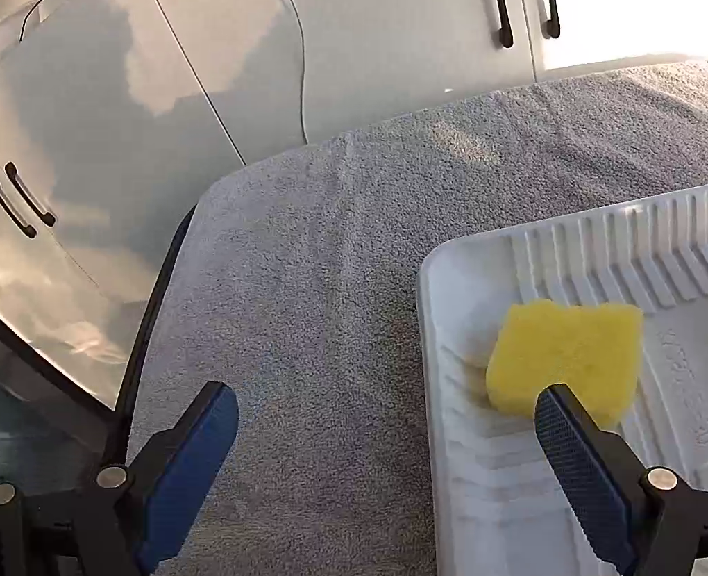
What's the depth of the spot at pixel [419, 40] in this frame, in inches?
Roughly 16.2 inches

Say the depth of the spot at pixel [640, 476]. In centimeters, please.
Roughly 6.6 centimeters

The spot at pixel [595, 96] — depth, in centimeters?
Roughly 32.7 centimeters

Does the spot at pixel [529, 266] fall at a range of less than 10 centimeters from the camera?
No

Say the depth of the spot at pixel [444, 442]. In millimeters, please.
Roughly 155 millimeters

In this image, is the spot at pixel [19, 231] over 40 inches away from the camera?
No

